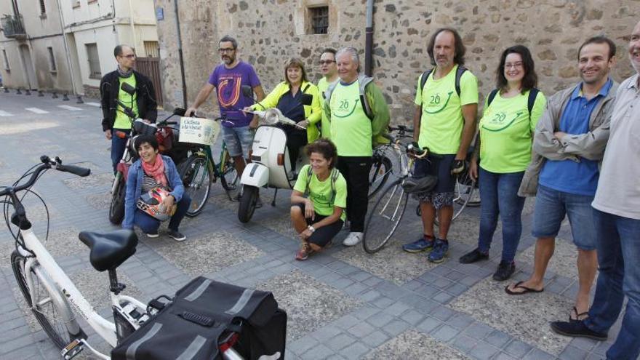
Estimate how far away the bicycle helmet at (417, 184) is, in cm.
365.4
